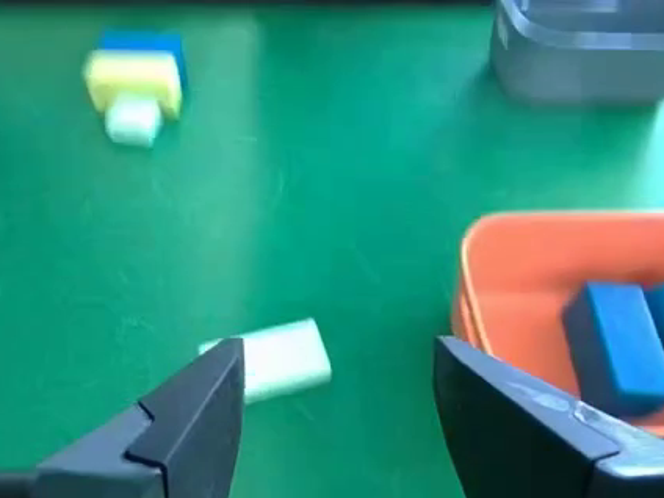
> If I want the fingers aimed exactly at the yellow block @ (119, 72), how do I shift them without going forward (cm)? Round it.
left: 14, up: 7
> I want to know how far the yellow block @ (119, 72) is from the camera. [cm] Round it. Digits only.
36
> What's the horizontal offset of the orange tray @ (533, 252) from the tool tip in this view (cm)? Round it.
right: 11
> Current distance from fingertips to the dark blue block @ (119, 39) (cm)? Round it. Digits only.
38
> How far off is the orange tray from whoever took this picture (cm)? Round it. Digits only.
26
